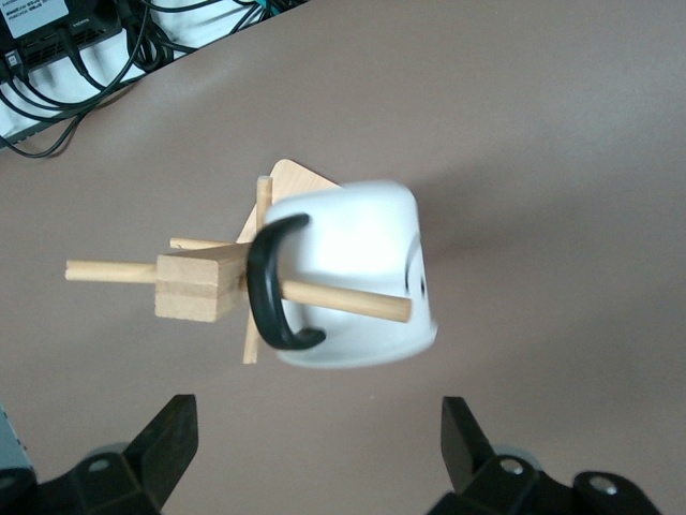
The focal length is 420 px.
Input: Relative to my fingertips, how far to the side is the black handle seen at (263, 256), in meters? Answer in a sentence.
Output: With respect to the gripper tips, the lateral displacement of the black handle seen at (263, 256) is 0.027 metres left.
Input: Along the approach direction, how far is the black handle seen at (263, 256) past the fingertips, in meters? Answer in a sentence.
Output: The remaining forward travel before the fingers are even with the black handle seen at (263, 256) is 0.026 metres.
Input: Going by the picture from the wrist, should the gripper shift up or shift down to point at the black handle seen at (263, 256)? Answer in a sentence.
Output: In the camera picture, the vertical way to aim at the black handle seen at (263, 256) is up.
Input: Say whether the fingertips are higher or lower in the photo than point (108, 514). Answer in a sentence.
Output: In the photo, the fingertips appear higher than point (108, 514).
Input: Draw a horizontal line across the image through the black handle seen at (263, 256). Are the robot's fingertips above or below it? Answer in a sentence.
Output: In the image, the robot's fingertips are below the black handle seen at (263, 256).
